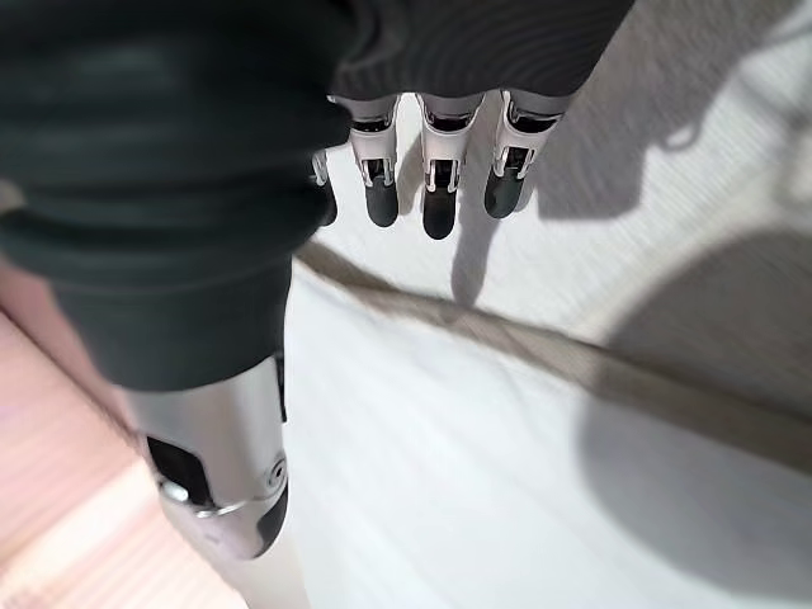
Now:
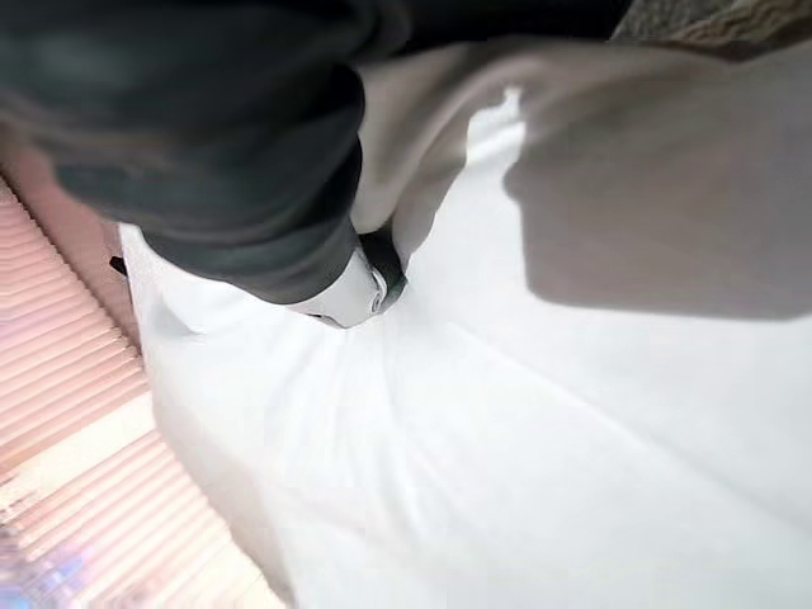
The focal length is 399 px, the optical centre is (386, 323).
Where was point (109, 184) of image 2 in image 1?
on the gripper
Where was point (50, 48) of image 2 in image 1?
on the gripper
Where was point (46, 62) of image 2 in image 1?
on the gripper
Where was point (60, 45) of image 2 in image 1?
on the gripper
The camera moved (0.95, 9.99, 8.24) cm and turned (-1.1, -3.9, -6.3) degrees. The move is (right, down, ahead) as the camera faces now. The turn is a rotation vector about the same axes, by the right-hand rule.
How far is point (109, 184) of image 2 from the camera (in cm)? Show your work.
In image 1: it moves with the camera, so can't triangulate
Depth by eye ≈ 7.6 cm
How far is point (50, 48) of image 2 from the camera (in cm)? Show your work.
In image 1: it moves with the camera, so can't triangulate
Depth by eye ≈ 5.6 cm
